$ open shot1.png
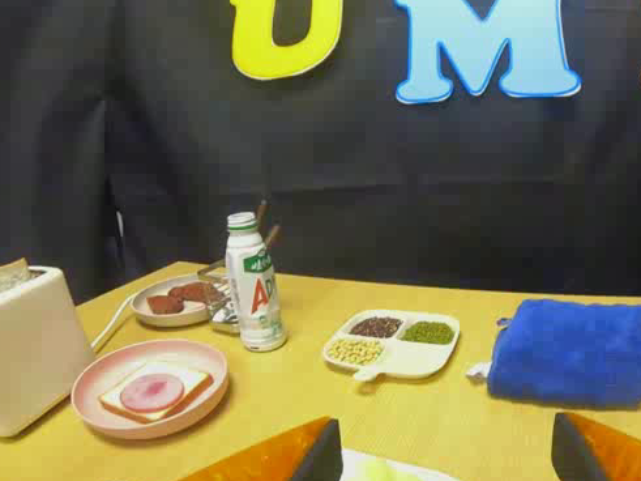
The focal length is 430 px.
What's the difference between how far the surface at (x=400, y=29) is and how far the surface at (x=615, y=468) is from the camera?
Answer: The additional distance from the camera to the surface at (x=400, y=29), beyond the surface at (x=615, y=468), is 66 centimeters.
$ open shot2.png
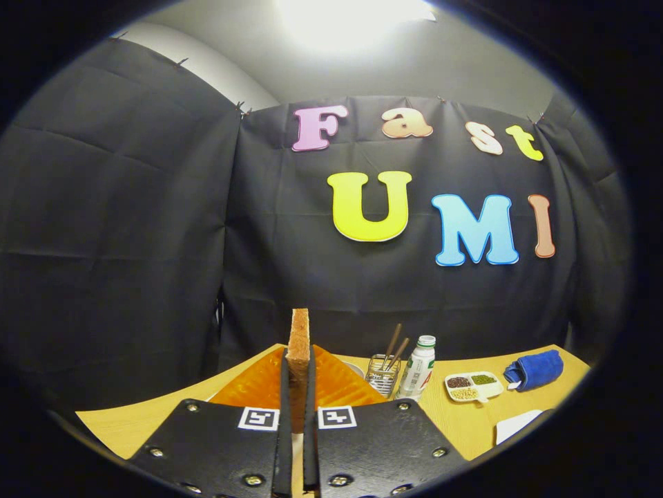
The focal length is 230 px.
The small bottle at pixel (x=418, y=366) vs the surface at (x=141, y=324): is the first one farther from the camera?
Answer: No
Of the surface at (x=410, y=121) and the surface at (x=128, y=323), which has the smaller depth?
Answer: Looking at the surface at (x=410, y=121) and the surface at (x=128, y=323), what sits nearer the lens is the surface at (x=128, y=323).
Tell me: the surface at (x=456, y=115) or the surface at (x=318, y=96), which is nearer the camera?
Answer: Depth-wise, of the surface at (x=456, y=115) and the surface at (x=318, y=96), the nearer is the surface at (x=456, y=115).
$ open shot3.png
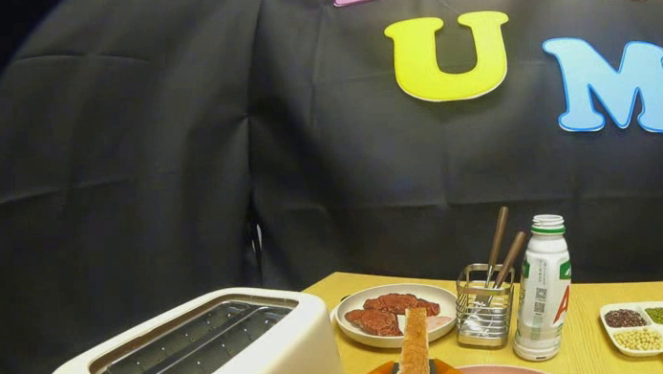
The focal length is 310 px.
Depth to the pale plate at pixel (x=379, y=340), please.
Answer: The pale plate at pixel (x=379, y=340) sits 36 centimeters from the camera.
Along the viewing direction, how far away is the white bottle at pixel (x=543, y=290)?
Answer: In camera coordinates, the white bottle at pixel (x=543, y=290) has a depth of 26 centimeters.
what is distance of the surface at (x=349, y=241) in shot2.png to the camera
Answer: The surface at (x=349, y=241) in shot2.png lies at roughly 80 centimeters from the camera.
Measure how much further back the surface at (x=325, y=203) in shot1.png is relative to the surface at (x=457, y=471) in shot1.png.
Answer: The range offset of the surface at (x=325, y=203) in shot1.png beyond the surface at (x=457, y=471) in shot1.png is 59 centimeters.
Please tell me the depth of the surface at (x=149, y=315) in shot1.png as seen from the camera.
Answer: Seen from the camera, the surface at (x=149, y=315) in shot1.png lies at a depth of 65 centimeters.
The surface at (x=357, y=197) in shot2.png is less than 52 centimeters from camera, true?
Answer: No
